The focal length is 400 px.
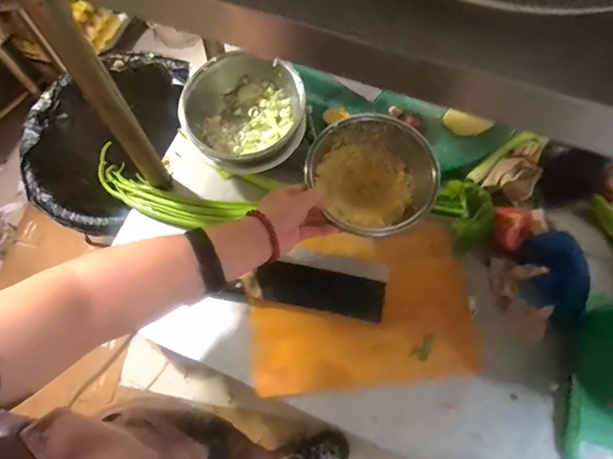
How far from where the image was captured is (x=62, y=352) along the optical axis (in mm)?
325

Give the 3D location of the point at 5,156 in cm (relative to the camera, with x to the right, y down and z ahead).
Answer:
(-126.3, -30.7, 160.5)

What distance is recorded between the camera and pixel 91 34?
1509 mm

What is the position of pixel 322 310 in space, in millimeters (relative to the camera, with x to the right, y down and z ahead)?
(24, 125, 626)

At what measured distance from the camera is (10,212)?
1.507 meters

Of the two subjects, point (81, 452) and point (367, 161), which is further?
point (367, 161)

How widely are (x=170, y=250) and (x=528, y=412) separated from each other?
1.795 feet

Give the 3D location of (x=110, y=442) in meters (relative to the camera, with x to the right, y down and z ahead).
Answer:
(-0.136, 0.147, 0.270)

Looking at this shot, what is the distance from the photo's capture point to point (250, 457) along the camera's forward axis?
720 mm

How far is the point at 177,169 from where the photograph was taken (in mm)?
738

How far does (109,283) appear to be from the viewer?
1.162 feet

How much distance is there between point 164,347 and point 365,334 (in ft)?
3.030

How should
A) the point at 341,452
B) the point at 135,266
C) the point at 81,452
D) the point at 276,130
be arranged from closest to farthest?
the point at 81,452, the point at 135,266, the point at 276,130, the point at 341,452

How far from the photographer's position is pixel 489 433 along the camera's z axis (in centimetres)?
59.2

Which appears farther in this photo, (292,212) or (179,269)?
(292,212)

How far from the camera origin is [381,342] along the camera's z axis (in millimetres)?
615

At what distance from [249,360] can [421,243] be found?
320 mm

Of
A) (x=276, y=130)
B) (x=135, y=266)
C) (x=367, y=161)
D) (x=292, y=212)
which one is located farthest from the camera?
(x=276, y=130)

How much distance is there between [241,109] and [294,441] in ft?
3.368

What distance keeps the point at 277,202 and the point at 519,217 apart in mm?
397

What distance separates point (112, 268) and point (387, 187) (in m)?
0.407

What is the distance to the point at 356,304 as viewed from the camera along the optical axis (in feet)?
2.063

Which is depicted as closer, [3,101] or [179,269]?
[179,269]
